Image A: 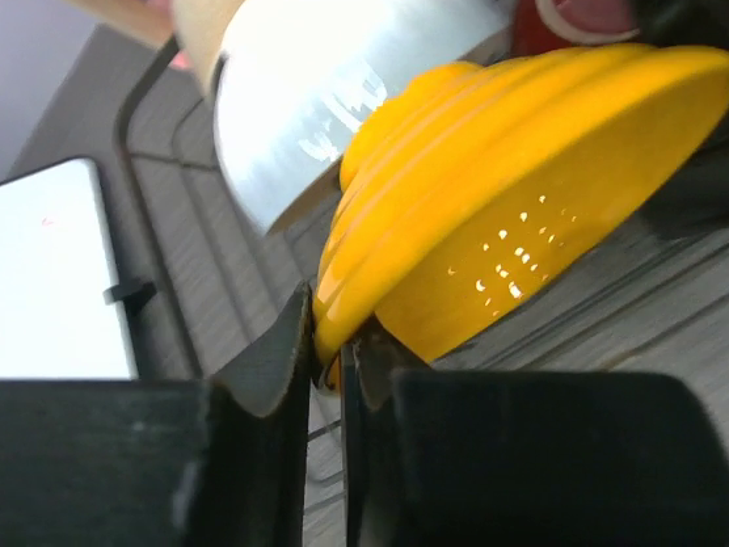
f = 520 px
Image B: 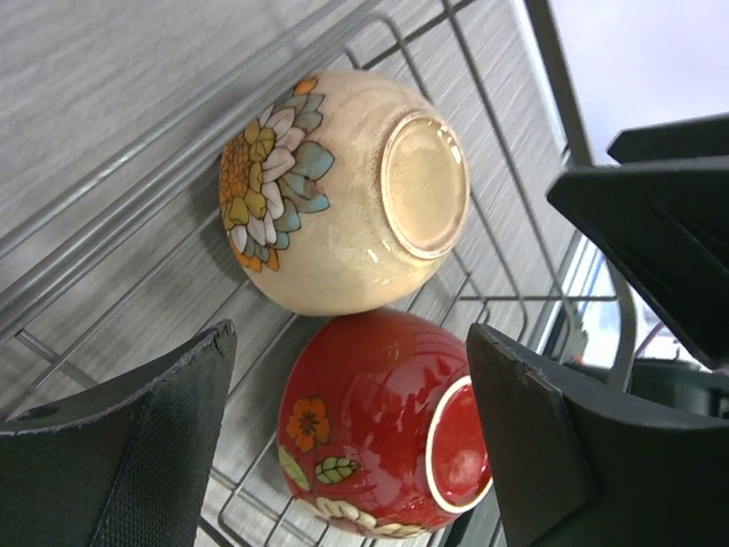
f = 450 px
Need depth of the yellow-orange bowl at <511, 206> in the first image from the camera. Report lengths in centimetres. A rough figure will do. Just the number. 17
